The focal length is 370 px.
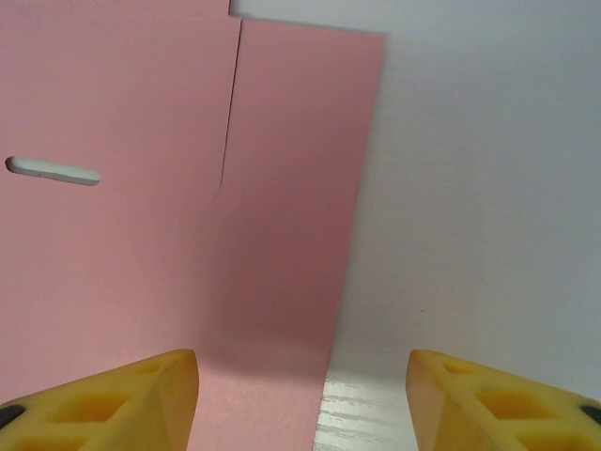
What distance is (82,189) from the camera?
0.107 meters

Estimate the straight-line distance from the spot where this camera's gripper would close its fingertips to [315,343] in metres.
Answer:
0.010

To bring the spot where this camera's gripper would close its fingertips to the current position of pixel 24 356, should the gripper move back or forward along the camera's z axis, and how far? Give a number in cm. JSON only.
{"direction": "forward", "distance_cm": 2.0}

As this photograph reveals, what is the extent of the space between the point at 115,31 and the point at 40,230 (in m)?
0.062

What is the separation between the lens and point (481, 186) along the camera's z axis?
3.70 inches

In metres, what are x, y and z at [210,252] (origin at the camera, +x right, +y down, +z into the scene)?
(-0.026, 0.008, 0.105)

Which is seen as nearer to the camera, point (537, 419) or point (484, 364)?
point (537, 419)

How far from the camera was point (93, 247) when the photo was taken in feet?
0.356

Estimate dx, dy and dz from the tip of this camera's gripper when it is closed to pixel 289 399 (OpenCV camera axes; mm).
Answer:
(-5, 15, 11)

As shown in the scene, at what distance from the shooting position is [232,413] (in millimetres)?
108

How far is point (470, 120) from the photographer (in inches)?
3.65

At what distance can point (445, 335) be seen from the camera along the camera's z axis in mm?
99

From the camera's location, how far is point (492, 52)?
91 millimetres

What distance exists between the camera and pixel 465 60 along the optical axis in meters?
0.091

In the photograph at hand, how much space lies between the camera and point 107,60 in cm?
10.3

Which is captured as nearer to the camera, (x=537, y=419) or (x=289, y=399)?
(x=537, y=419)

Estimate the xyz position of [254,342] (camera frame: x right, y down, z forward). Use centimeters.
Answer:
(-1.4, 3.4, 10.6)

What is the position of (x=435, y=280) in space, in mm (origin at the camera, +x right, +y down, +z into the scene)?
(35, 15, 97)

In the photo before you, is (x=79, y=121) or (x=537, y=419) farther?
(x=79, y=121)

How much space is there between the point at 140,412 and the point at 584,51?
125 mm

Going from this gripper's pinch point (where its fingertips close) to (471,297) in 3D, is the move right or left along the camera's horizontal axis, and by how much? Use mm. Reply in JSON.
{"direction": "right", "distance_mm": 44}

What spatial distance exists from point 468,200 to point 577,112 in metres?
0.033

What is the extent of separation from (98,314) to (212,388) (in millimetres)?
41

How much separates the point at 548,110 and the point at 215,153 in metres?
0.087

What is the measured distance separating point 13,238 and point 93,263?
0.026 metres
